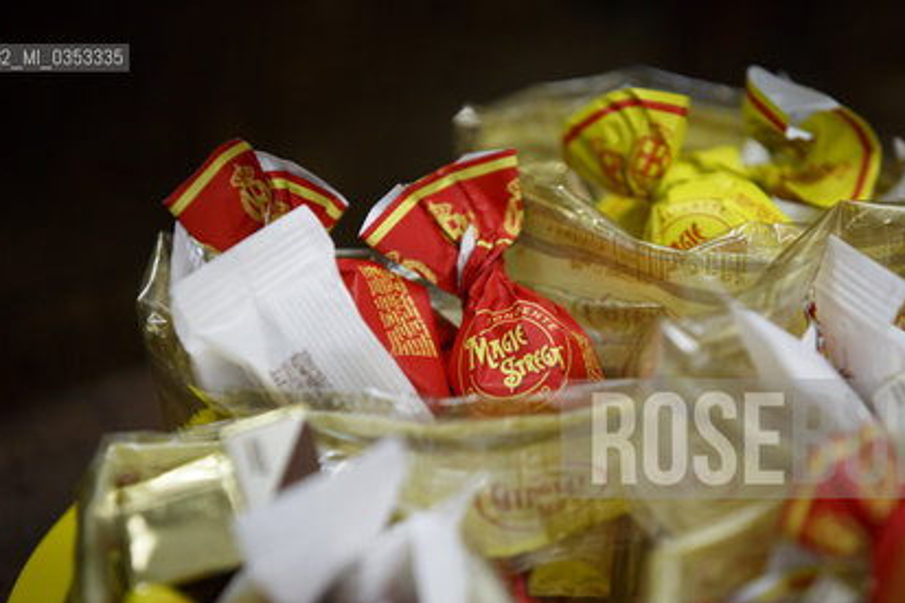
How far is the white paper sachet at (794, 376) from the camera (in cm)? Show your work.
Edges: (731, 313), (874, 421)
Real span ≈ 2.9 cm
Span in the image = √((874 - 731)² + (421 - 313)²) = 179 px
Focal length ≈ 1870 px
Distance = focal length · real span / span in the image = 1870 · 2.9 / 179 = 30.3 cm
